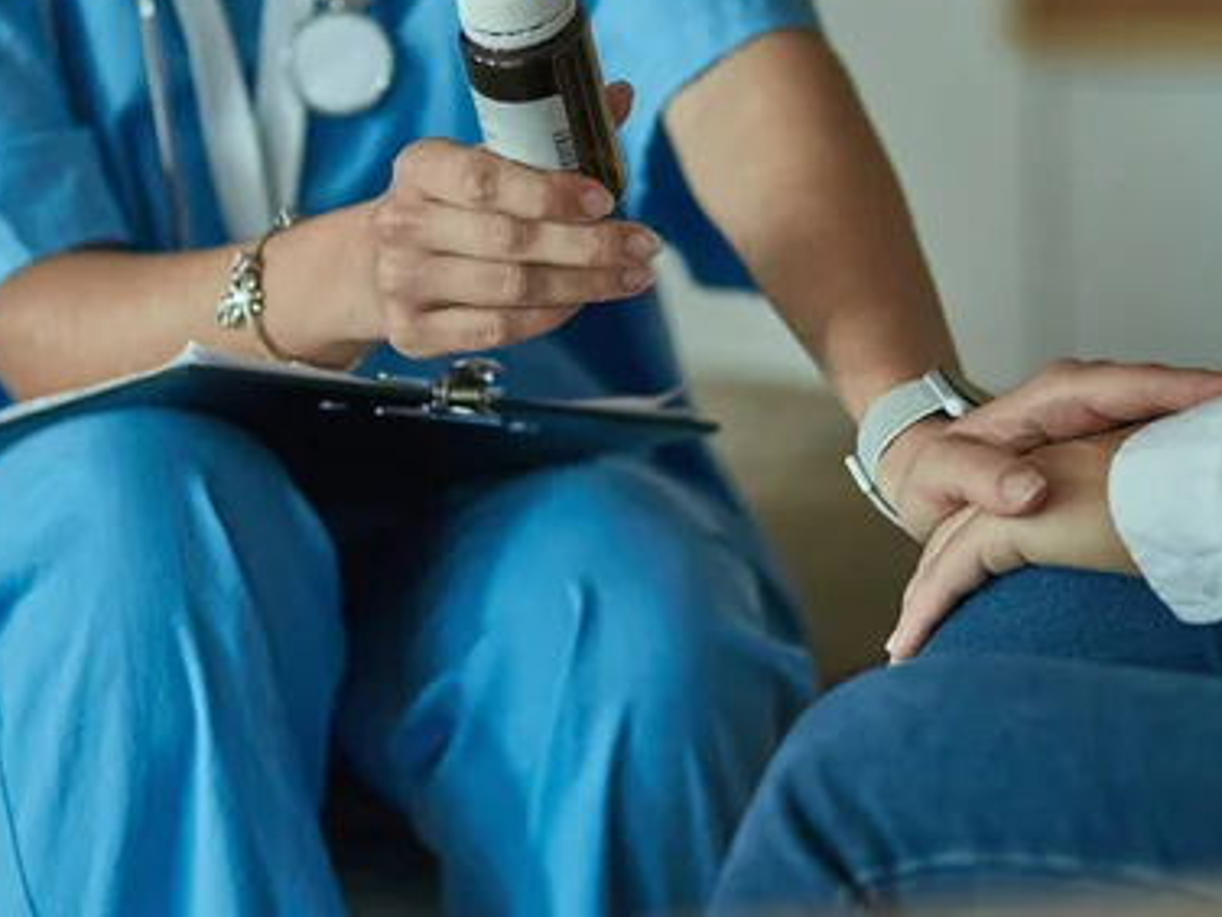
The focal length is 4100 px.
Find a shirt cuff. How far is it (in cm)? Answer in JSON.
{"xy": [1178, 508], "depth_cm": 137.1}
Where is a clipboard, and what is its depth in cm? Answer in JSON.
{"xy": [349, 424], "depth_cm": 164.3}
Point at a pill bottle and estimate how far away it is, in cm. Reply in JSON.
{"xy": [534, 60], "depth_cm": 142.6}
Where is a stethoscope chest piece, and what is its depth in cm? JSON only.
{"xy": [342, 56], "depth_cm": 174.8}
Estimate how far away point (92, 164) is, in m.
1.71
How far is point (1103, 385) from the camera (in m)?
1.47
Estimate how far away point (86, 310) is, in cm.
166.6
